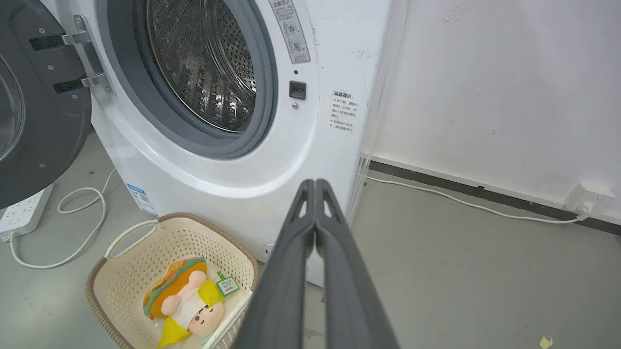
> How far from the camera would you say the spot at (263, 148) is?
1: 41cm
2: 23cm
1
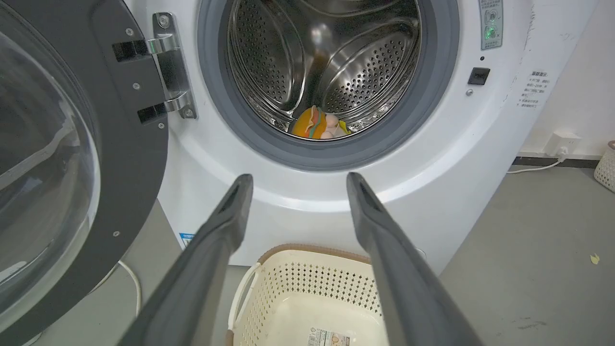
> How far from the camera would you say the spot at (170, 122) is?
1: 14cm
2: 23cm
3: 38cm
3
